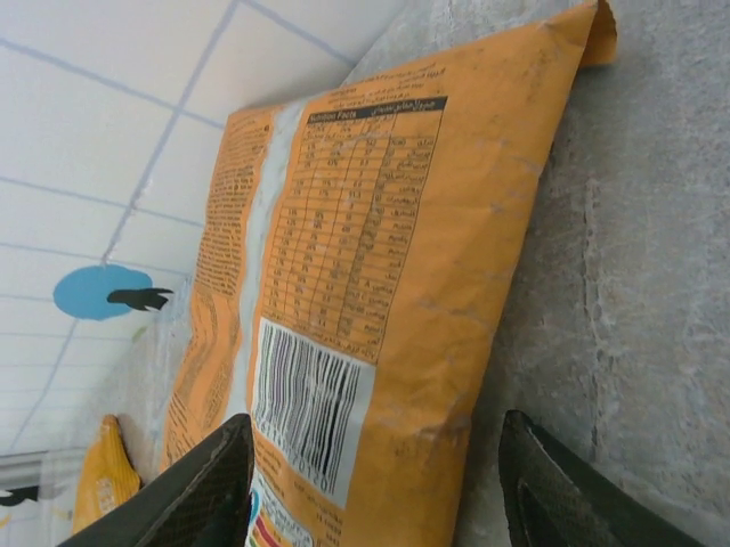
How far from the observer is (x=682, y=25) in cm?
8.1

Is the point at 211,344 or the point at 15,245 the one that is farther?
the point at 15,245

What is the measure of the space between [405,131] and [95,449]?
1.125ft

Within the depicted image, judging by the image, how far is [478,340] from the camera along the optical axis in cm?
8.0

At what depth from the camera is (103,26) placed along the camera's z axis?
0.157m

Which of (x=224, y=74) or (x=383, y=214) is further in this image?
(x=224, y=74)

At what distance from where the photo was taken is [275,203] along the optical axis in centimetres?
12.3

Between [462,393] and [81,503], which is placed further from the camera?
[81,503]

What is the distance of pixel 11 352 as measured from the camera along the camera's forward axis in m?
0.370

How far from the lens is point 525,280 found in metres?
0.099

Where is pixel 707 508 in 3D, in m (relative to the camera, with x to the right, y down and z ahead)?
(0.054, 0.037, 0.070)

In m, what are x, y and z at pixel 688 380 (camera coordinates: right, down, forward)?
(0.054, 0.018, 0.074)

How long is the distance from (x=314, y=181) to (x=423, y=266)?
0.139 ft

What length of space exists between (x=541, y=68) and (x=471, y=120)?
1.4cm

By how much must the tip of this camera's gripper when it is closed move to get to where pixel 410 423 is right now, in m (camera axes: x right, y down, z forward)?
(0.005, -0.008, -0.016)

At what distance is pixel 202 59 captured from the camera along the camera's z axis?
0.577 ft

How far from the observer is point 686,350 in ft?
0.246

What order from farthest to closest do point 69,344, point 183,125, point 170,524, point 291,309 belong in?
point 69,344, point 183,125, point 291,309, point 170,524

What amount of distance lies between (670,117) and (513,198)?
0.034m

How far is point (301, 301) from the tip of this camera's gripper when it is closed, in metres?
0.035

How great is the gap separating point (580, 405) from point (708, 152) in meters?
0.051

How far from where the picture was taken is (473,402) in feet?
0.273

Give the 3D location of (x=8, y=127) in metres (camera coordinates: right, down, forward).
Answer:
(-0.151, -0.061, 0.184)

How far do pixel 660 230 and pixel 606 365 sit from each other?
27 millimetres

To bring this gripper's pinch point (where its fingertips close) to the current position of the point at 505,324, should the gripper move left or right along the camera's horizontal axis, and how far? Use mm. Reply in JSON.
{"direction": "right", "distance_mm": 29}

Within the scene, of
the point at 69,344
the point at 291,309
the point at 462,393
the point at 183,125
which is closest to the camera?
the point at 462,393

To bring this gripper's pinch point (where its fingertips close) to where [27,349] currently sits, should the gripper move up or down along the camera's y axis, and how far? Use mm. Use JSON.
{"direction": "down", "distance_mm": 29}
